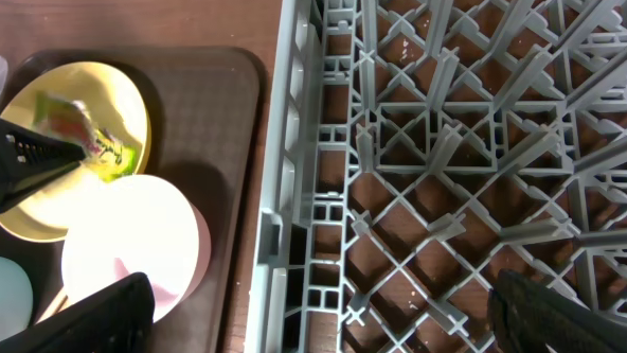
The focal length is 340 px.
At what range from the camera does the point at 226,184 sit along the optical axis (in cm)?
31.7

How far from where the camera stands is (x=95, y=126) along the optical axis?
35.2 cm

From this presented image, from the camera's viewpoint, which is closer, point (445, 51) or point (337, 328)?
point (445, 51)

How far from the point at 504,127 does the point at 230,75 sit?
0.832ft

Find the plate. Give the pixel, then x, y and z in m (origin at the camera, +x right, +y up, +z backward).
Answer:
(43, 203), at (-0.273, -0.027, -0.346)

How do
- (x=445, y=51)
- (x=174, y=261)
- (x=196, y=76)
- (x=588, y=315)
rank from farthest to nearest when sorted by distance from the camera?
(x=196, y=76) > (x=174, y=261) > (x=445, y=51) > (x=588, y=315)

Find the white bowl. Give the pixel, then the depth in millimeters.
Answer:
(128, 250), 315 millimeters

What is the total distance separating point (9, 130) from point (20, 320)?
0.552 ft

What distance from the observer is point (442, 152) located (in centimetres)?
22.1

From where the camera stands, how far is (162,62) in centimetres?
36.2

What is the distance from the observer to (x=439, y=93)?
0.844 ft

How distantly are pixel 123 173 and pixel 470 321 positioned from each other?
33.2 centimetres

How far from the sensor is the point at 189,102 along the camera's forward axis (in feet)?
1.135

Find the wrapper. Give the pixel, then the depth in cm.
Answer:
(91,140), 34.6 cm

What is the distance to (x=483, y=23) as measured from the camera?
300mm

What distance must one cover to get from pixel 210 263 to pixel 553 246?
0.907ft

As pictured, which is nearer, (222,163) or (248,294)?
(248,294)

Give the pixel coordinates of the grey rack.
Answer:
[458,145]

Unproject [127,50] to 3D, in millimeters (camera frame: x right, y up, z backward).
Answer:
(-202, 137, -371)

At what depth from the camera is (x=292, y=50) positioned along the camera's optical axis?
24.0 cm

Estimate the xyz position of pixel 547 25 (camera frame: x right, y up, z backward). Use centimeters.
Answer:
(19.3, 12.4, -27.9)
